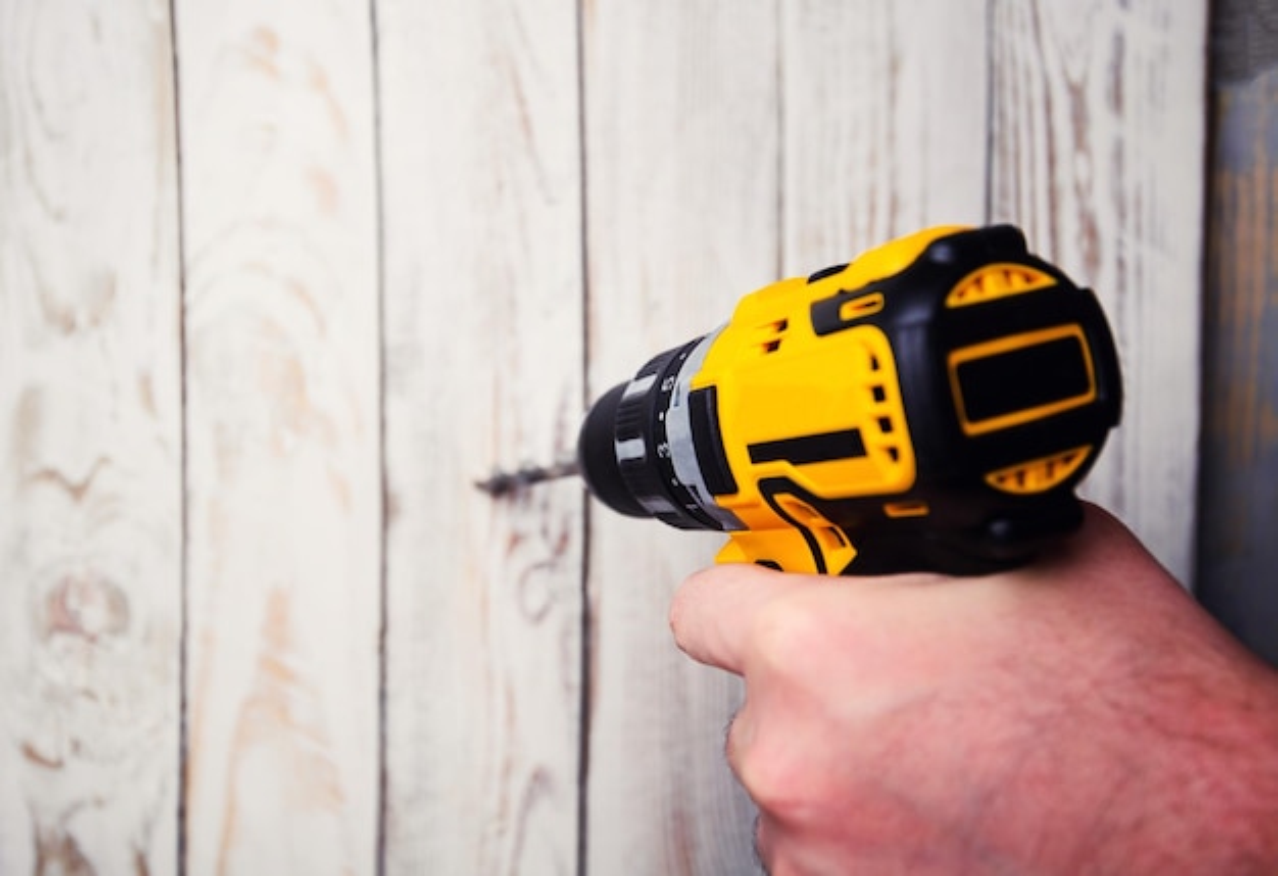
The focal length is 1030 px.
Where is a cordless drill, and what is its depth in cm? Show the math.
Location: (874, 413)
Endpoints: (544, 470), (1115, 368)
Span in pixels = √((1115 - 544)² + (470 - 368)²) = 580 px
True span ≈ 12.3 cm
Depth = focal length · true span / span in pixels = 1030 · 12.3 / 580 = 21.8 cm
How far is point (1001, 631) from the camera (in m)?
0.225
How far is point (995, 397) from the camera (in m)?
0.206
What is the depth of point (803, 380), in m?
0.229
